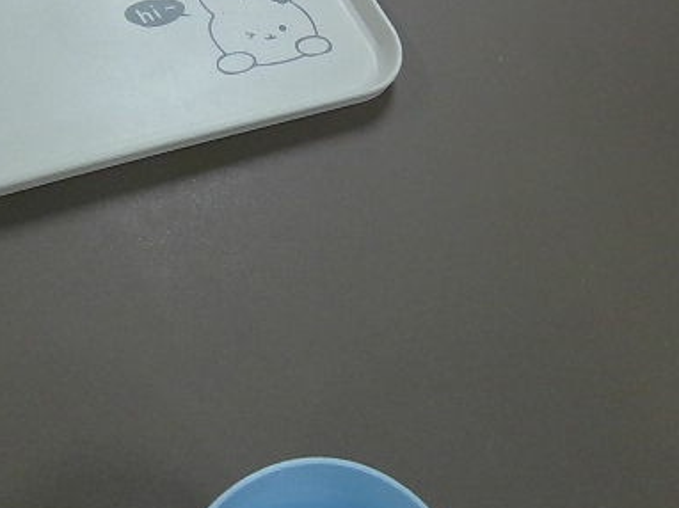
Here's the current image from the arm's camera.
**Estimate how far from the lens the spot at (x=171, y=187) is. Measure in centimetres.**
33.5cm

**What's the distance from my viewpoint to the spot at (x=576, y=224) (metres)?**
0.385m

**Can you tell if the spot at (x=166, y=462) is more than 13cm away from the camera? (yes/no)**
yes

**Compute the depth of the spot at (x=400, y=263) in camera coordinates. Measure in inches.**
13.7in

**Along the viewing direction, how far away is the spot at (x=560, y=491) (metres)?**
0.318m

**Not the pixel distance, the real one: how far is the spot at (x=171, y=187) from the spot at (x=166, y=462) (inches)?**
4.4in

